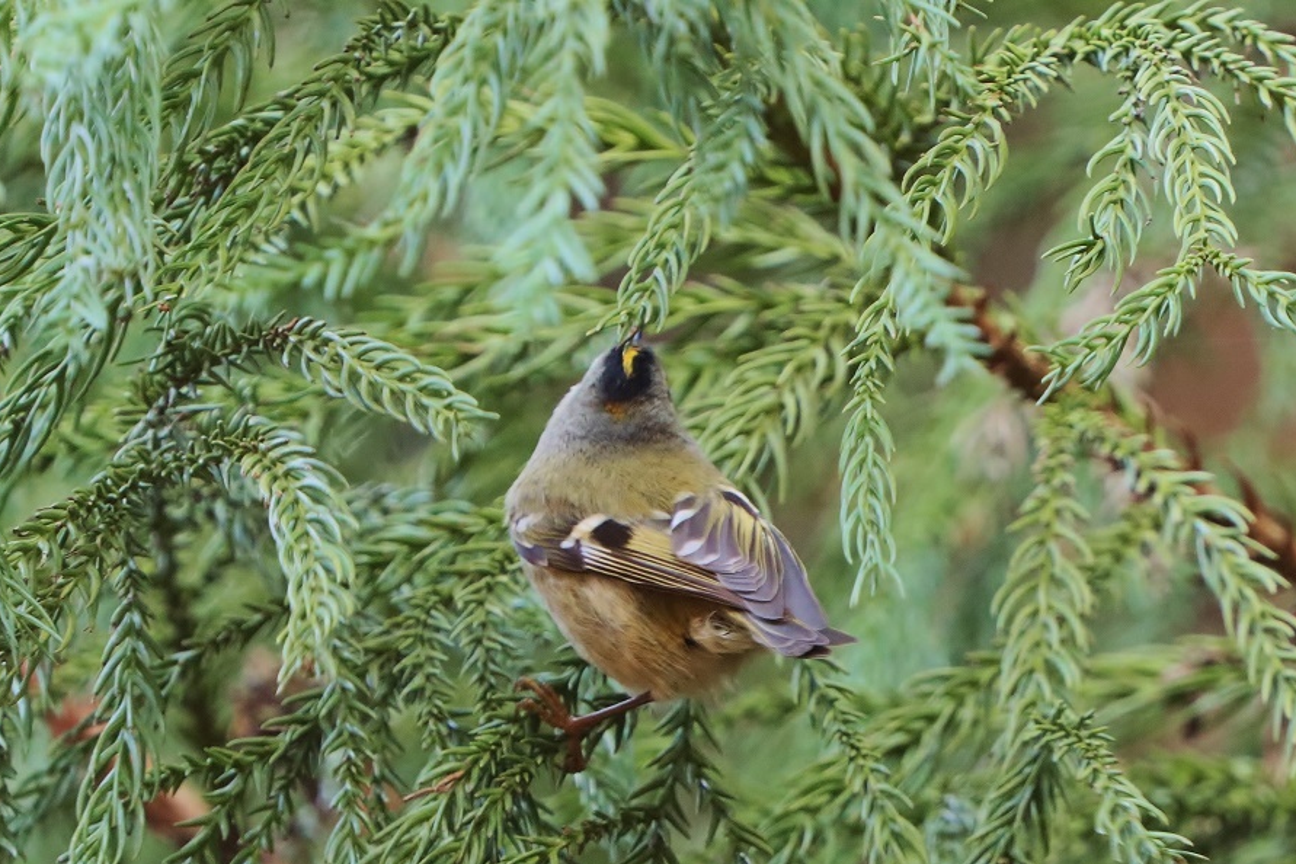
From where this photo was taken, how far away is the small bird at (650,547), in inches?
14.4 inches.
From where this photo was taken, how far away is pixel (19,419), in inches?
11.2 inches.
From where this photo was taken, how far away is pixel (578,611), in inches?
14.1 inches.
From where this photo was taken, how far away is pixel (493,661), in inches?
13.0 inches.
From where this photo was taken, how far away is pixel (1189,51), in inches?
11.7 inches.
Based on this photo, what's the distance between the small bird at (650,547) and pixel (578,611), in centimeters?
1.8 centimeters.
